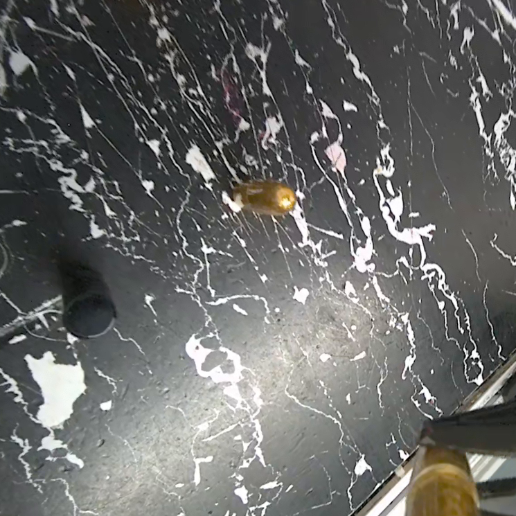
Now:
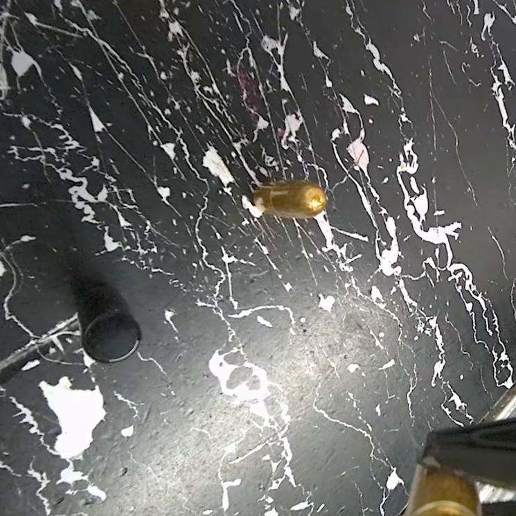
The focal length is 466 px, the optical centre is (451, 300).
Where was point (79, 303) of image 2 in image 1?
[64, 284]
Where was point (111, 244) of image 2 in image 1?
[97, 232]
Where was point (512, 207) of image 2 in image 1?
[486, 212]
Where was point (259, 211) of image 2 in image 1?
[238, 206]
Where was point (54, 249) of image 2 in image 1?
[43, 234]
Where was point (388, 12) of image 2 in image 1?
[369, 25]
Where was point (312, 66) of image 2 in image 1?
[294, 73]
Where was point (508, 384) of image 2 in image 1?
[478, 381]
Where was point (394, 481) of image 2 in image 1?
[362, 467]
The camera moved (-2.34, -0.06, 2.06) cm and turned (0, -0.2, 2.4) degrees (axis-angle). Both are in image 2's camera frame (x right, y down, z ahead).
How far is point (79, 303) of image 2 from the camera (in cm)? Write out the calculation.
Same point in image 1: (64, 284)
Lens distortion: small
With the camera's turn undone = (64, 284) rotated by (0, 0.2, -2.4) degrees = (66, 300)
Disparity in x = 66 - 79 = -13 px
Pixels from centre = 66 - 451 = -385 px
Depth = (focal length * move right - pixels from centre * move ahead) / disparity = (466 * (-2.34) - (-385) * 2.06) / (-13) = (-1090.44 - (-793.1)) / (-13) = -297.34 / (-13) = 22.9 cm
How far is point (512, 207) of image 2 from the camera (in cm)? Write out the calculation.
Same point in image 1: (486, 212)
Lens distortion: small, but non-square pixels can throw off triangulation
Estimated depth: about 42.2 cm
